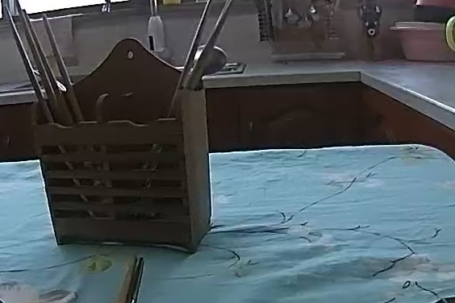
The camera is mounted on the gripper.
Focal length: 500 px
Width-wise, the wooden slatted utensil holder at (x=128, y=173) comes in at sixteen centimetres.
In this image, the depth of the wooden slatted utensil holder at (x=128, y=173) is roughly forty-two centimetres.
